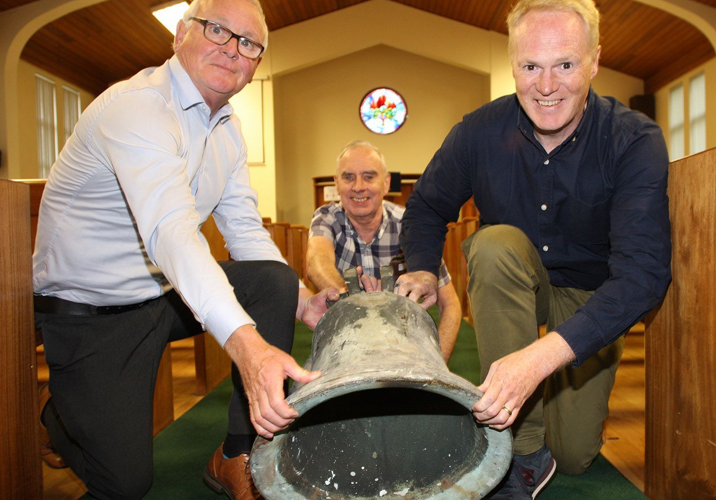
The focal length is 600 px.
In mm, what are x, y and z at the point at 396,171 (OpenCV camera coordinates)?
(752, -1509, 11601)

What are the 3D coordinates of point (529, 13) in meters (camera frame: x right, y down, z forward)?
(0.43, -0.58, 1.49)

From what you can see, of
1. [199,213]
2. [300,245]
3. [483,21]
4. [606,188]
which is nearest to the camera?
[606,188]

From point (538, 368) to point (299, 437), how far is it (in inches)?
18.6

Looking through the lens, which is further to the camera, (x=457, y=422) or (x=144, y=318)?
(x=144, y=318)

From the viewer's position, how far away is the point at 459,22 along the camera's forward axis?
10.8 meters

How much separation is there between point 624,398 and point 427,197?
59.5 inches

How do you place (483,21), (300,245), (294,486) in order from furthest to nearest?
(483,21), (300,245), (294,486)

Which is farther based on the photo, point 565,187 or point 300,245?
point 300,245

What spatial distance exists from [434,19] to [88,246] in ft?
34.0

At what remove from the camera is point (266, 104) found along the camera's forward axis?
10743 millimetres

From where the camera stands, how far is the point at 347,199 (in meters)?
2.77

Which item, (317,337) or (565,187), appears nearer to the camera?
(317,337)

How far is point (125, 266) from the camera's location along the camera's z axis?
5.47ft

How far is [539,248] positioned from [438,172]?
38cm

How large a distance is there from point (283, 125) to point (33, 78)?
444cm

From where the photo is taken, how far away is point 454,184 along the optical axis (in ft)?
5.97

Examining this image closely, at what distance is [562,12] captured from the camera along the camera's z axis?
1.45 m

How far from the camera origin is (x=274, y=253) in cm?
189

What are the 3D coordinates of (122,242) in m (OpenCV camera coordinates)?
(-0.64, -0.02, 1.66)

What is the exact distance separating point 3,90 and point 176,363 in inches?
241

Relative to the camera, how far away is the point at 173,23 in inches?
332

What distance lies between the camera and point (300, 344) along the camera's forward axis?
4189mm
